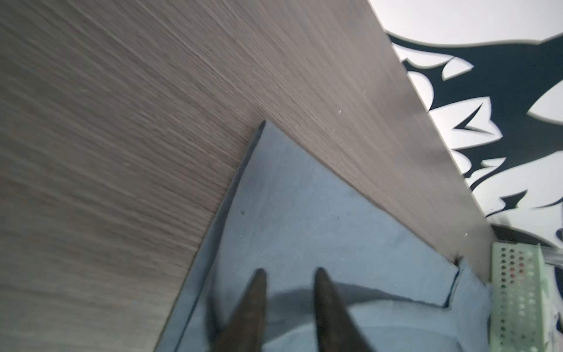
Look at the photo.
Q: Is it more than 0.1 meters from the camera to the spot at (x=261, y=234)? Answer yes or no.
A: Yes.
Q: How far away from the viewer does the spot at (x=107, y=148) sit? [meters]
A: 0.098 meters, roughly.
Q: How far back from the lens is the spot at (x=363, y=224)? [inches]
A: About 8.3 inches.
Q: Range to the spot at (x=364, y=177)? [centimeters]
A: Approximately 22.2 centimeters.
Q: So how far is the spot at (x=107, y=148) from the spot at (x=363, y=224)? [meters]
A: Estimated: 0.214 meters.
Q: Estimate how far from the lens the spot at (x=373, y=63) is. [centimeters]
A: It's 25.2 centimeters away.
